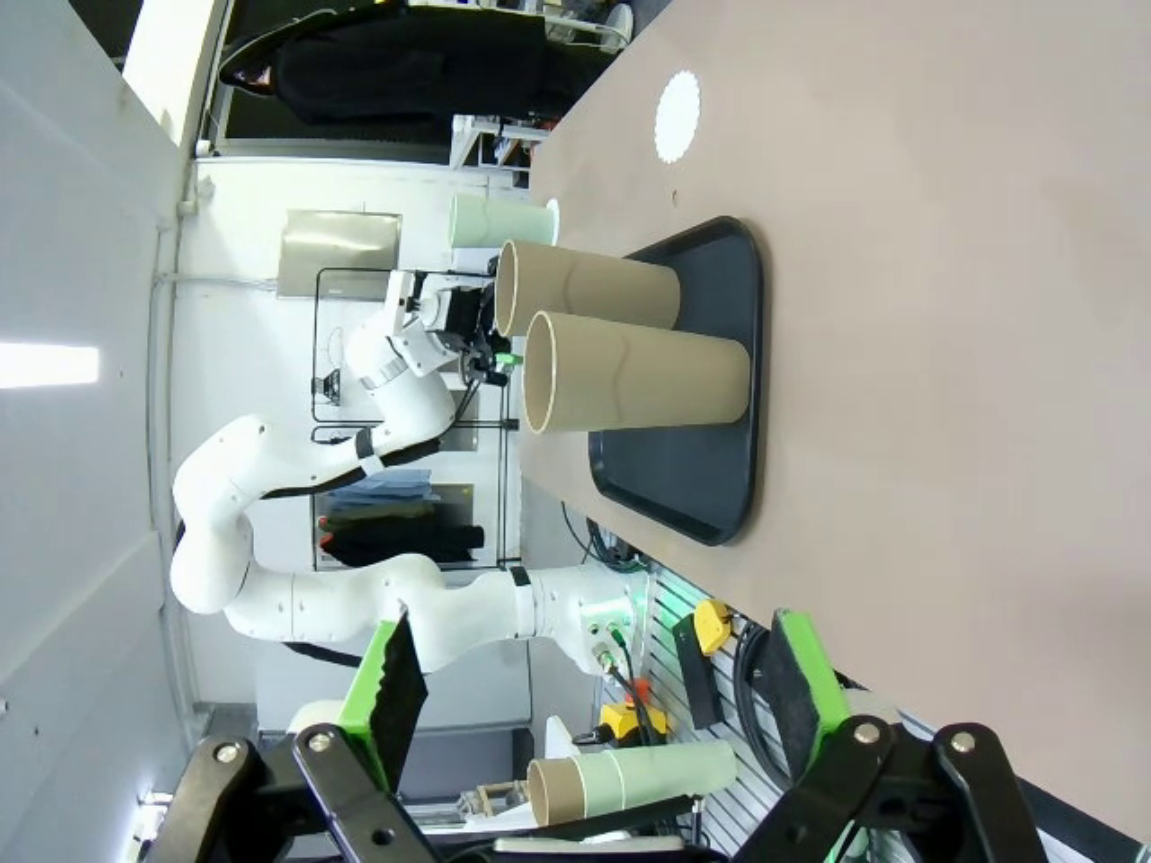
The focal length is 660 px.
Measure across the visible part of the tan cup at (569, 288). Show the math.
Actual size ≈ 16.7 cm
Edge pixels: (497, 288), (678, 288)
Size in the image = 678 − 497 = 181 px
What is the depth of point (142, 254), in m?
3.28
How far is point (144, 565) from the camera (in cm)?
338.8
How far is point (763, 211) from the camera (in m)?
0.46
